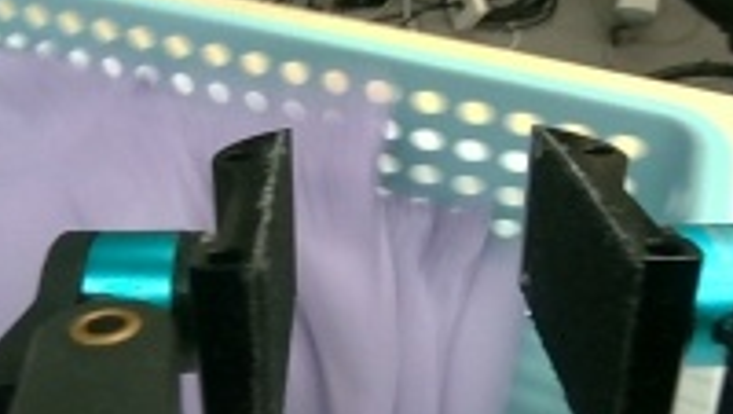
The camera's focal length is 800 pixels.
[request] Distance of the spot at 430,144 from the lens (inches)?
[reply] 10.3
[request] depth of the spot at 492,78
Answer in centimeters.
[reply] 23.5
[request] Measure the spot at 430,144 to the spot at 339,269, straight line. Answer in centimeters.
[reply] 5.1
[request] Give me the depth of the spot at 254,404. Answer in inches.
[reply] 3.4
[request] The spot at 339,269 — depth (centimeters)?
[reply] 25.5
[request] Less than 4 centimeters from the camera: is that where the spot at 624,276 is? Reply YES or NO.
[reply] NO
